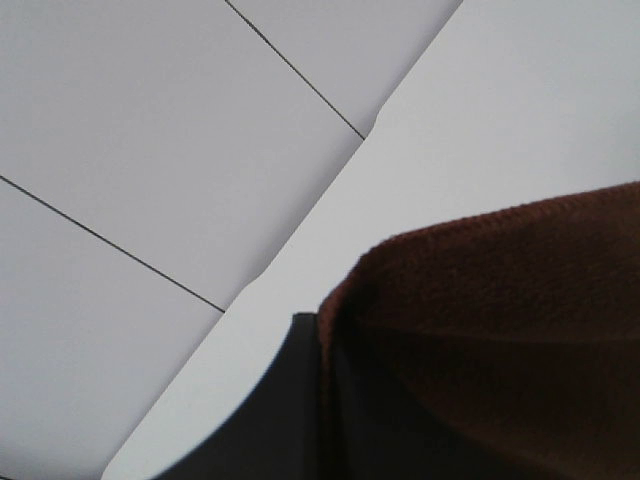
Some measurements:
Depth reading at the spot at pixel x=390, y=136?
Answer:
798mm
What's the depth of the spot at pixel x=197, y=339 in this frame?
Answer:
831mm
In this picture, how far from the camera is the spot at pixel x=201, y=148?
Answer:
713mm
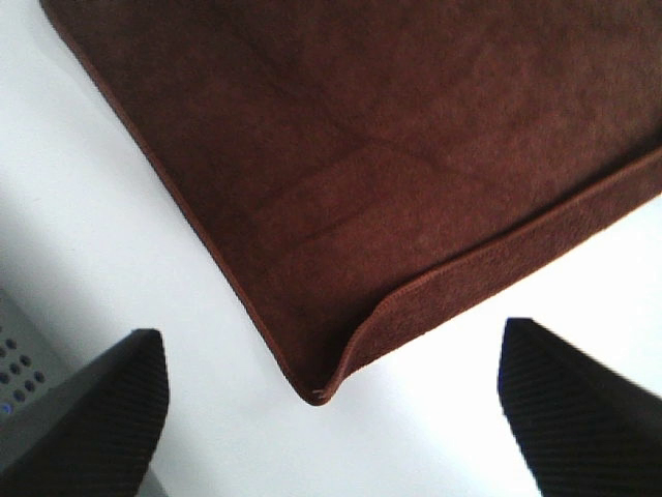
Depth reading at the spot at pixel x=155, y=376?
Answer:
112mm
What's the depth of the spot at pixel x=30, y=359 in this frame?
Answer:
256mm
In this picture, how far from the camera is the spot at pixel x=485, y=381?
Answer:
300mm
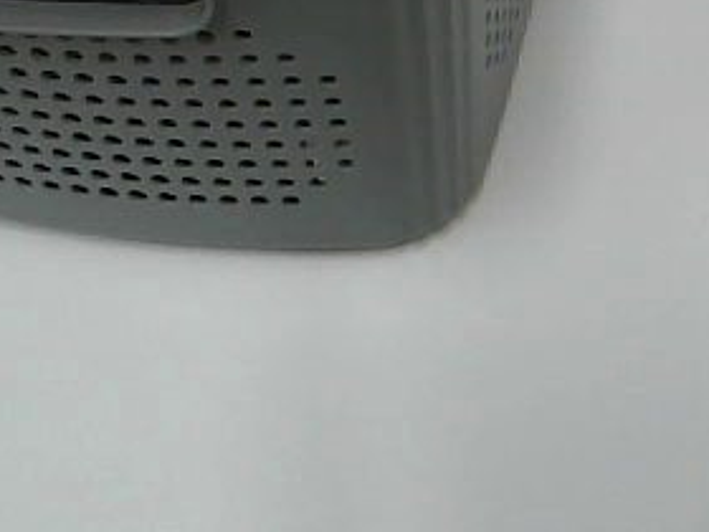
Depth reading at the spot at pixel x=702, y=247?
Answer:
416mm
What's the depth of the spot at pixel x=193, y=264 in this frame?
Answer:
438mm
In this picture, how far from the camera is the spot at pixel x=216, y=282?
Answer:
433mm
